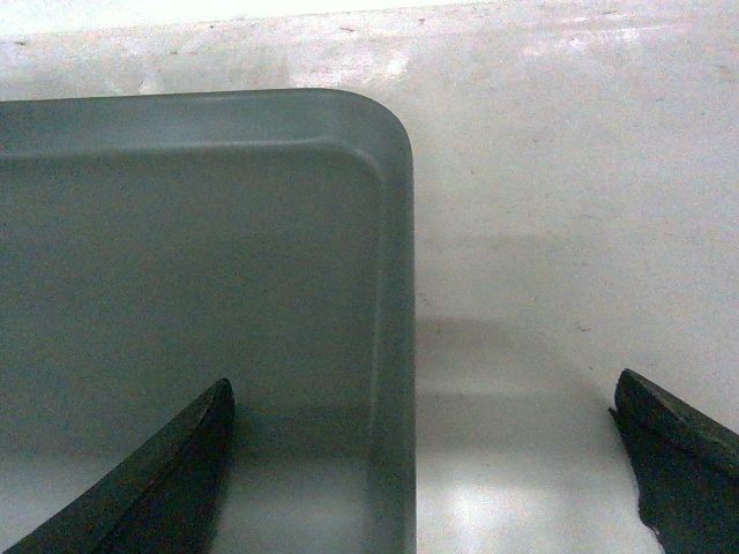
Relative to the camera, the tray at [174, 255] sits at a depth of 5.3 inches.
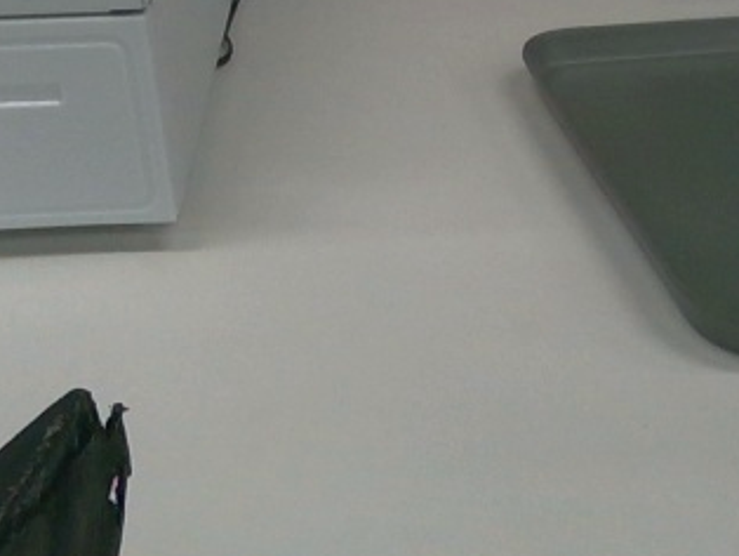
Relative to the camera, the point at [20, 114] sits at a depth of 12.9 inches.
